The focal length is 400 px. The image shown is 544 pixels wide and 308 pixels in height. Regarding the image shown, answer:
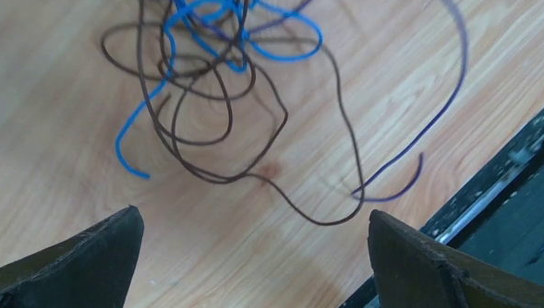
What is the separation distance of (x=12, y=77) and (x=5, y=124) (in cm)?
2.2

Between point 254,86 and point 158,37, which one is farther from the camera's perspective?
point 254,86

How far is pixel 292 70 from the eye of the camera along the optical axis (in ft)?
0.705

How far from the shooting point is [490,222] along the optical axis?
0.295 m

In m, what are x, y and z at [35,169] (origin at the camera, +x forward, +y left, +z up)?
(0.192, 0.117, -0.007)

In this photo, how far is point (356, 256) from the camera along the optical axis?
27.1 centimetres

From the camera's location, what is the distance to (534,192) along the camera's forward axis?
29.6 centimetres

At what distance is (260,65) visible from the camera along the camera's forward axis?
0.685ft

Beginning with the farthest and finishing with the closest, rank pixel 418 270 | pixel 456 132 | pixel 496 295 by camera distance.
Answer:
pixel 456 132 > pixel 418 270 > pixel 496 295

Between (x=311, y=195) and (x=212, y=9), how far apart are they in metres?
0.119

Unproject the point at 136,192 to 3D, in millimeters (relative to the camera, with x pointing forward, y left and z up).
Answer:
(211, 73, -21)

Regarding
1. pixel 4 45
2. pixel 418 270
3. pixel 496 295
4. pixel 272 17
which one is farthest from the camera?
pixel 272 17

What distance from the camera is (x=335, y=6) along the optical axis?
211 millimetres

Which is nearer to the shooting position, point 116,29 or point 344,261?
point 116,29

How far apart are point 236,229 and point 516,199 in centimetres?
20.8

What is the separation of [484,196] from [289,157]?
0.155 metres

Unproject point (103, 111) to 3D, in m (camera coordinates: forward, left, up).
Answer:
(0.193, 0.082, 0.021)

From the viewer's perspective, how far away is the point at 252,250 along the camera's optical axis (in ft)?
0.801

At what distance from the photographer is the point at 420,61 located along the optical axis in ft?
0.774

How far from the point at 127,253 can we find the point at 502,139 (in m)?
0.254

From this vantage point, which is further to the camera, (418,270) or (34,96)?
(34,96)

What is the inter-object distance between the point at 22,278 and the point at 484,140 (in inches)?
10.75

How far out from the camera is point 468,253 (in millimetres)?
298
